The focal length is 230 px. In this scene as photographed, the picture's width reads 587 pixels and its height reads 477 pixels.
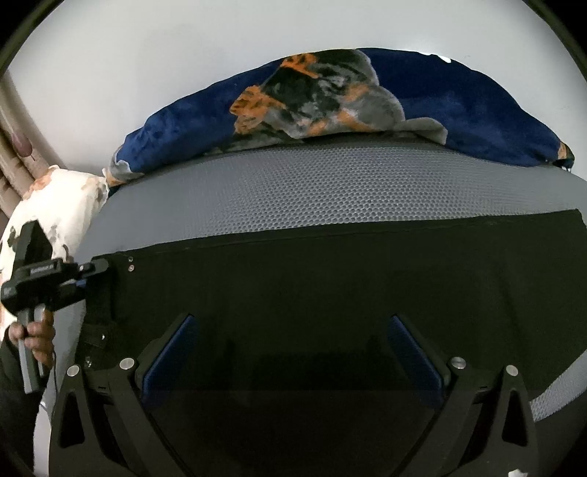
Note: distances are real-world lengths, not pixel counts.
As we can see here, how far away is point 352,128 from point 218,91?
191mm

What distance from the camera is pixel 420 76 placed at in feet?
0.59

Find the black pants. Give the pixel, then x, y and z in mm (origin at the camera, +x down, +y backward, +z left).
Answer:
[312,286], at (31, -184, -16)

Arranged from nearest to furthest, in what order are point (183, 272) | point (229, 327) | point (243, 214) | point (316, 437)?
1. point (316, 437)
2. point (229, 327)
3. point (183, 272)
4. point (243, 214)

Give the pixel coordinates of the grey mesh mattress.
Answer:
(330, 191)

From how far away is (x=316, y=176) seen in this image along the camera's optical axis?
0.26 metres

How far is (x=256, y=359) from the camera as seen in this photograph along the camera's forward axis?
16.1 cm

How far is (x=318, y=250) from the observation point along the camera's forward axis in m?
0.20

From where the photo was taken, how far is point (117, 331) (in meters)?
0.19

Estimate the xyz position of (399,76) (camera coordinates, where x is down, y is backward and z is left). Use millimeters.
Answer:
(-205, -187, -127)

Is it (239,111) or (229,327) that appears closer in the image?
(229,327)

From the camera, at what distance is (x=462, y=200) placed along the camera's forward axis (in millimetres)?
193

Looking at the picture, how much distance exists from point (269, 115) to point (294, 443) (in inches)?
13.56

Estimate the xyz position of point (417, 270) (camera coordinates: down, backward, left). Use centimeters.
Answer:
(1.8, -16.9, -10.5)

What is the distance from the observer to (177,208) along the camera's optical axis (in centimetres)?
28.8

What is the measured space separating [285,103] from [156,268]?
0.844 feet

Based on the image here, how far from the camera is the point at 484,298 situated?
0.14 metres

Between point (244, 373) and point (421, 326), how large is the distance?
0.465 ft
